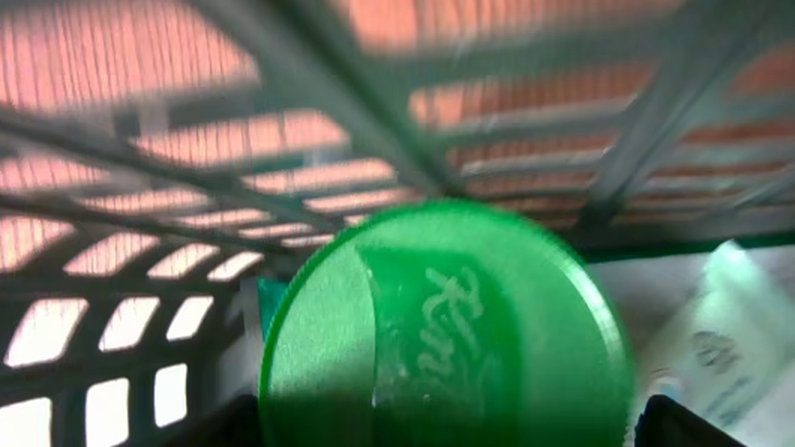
[request] Reading across the image the way English is read, which one comes later, the lid at [447, 381] or the pale green packet at [740, 359]?
1) the pale green packet 2) the lid
[reply] 1) the pale green packet
[request] In image pixels, stepping by dx = x of the pale green packet at [740, 359] minus x of the lid at [447, 381] moves you which way, left or right?
1) left 2) right
[reply] 2) right
